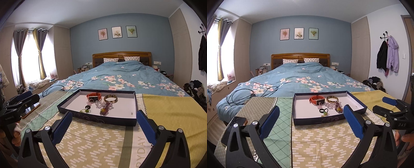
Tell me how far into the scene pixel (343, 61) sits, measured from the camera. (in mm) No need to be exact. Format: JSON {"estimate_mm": 2518}
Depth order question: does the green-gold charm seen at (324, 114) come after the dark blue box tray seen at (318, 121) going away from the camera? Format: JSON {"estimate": true}
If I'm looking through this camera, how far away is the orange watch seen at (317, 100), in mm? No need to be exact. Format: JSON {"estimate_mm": 343}
